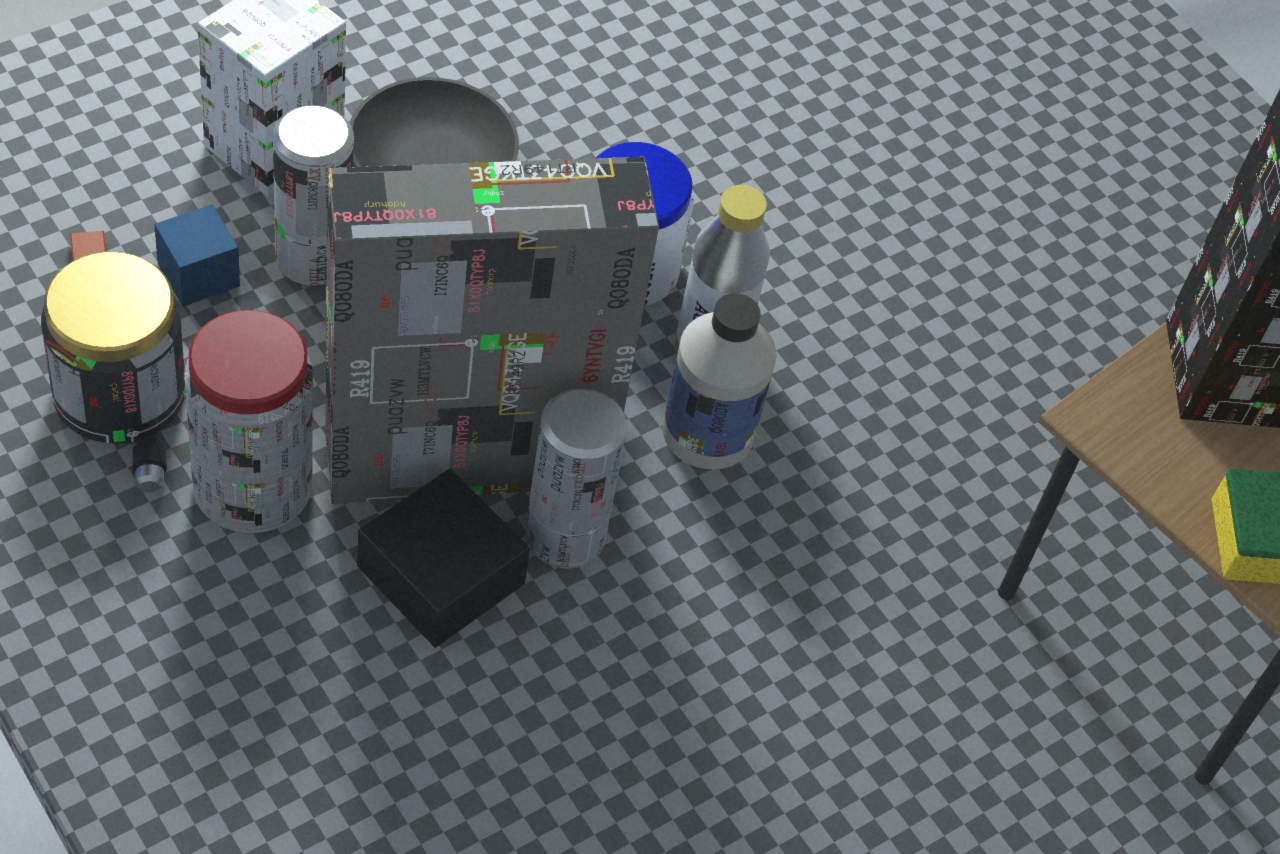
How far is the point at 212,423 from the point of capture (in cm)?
138.3

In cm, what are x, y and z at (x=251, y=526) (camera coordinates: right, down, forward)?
(-25.0, 6.4, 146.7)

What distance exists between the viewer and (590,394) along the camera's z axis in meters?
1.410

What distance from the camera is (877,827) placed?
4.626 ft

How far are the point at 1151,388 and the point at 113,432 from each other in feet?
2.176

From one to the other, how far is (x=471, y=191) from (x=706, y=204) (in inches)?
15.94

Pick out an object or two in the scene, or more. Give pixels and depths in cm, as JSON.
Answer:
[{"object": "can", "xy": [306, 187], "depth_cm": 151.5}, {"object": "box", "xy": [475, 313], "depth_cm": 135.6}]

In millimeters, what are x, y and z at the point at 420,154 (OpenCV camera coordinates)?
(-162, -201, 1681)

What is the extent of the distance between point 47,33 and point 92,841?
2.181 feet

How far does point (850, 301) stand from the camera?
5.424 ft

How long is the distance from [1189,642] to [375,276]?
0.601 metres

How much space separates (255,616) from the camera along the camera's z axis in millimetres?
1445

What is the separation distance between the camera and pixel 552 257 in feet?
4.345

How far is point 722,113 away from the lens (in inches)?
68.78

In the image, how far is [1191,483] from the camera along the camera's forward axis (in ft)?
4.426

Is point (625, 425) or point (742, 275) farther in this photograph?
point (742, 275)

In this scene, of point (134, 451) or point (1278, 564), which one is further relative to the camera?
point (134, 451)

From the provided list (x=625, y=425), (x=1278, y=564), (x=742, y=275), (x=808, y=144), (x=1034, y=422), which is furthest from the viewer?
(x=808, y=144)
